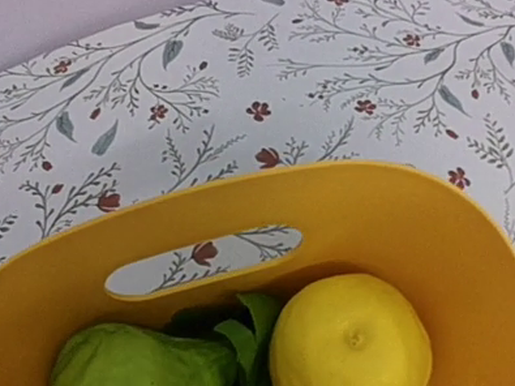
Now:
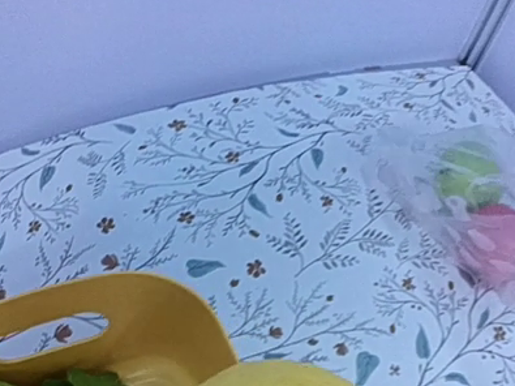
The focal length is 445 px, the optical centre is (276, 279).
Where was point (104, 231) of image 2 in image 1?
[258, 118]
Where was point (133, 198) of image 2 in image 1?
[293, 80]
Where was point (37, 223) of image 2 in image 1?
[161, 108]
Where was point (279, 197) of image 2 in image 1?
[475, 93]
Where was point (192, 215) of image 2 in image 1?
[372, 105]
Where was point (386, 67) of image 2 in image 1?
out of view
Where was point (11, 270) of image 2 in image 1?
[127, 168]
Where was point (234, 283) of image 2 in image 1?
hidden
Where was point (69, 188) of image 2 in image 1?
[204, 66]
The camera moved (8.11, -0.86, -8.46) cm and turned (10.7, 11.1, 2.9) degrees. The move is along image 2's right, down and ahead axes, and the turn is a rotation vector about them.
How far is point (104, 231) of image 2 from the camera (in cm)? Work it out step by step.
Match in image 1: (258, 118)
Lens distortion: too large to triangulate
Depth by eye ≈ 37.9 cm
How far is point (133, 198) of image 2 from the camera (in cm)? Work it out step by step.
Match in image 1: (293, 80)
Lens distortion: too large to triangulate
Depth by eye ≈ 40.0 cm
